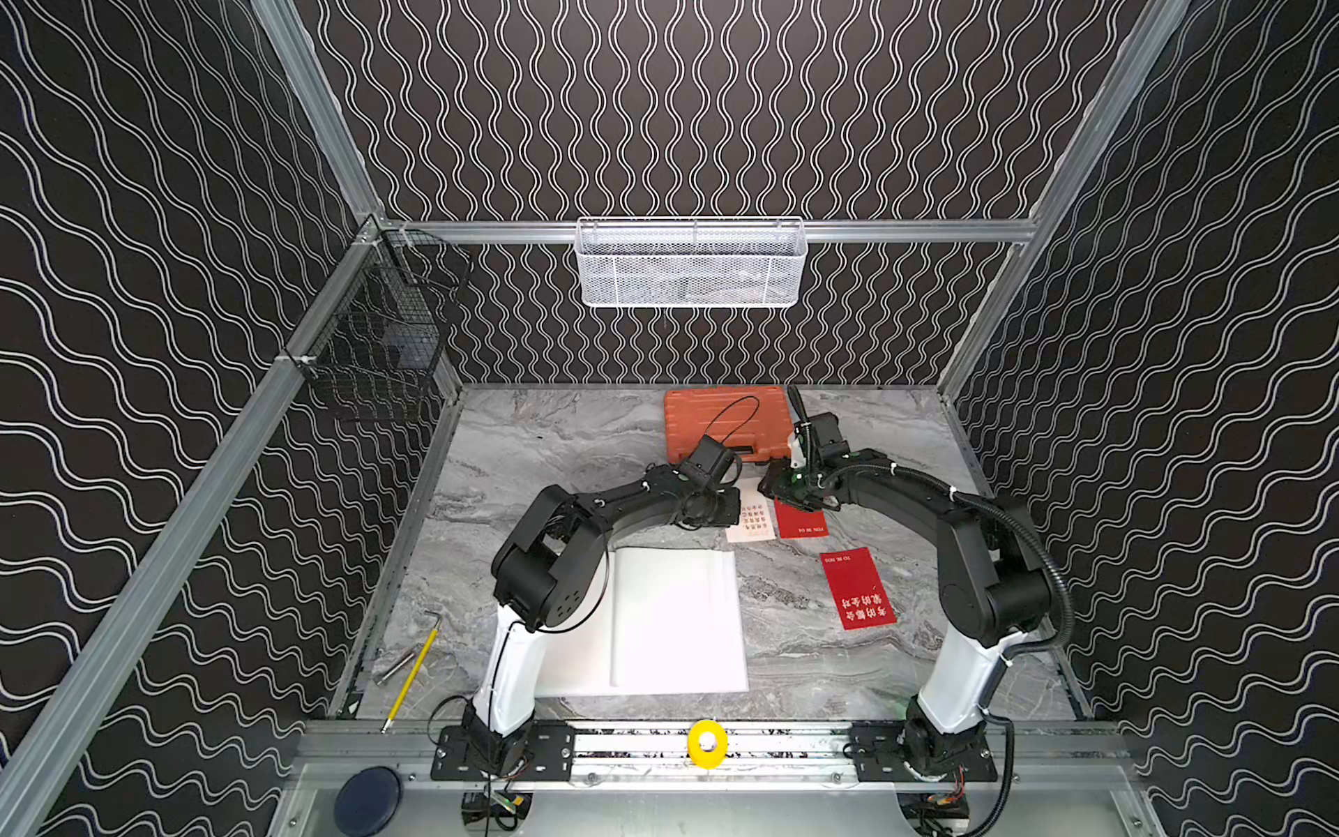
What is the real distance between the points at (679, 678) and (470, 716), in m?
0.32
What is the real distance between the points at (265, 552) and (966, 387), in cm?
137.2
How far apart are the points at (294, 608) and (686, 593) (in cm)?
59.5
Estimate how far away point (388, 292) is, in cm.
101.8
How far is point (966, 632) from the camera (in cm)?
53.0
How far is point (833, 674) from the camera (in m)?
0.84
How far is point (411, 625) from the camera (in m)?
0.88
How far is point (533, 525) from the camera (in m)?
0.56
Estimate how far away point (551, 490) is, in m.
0.58
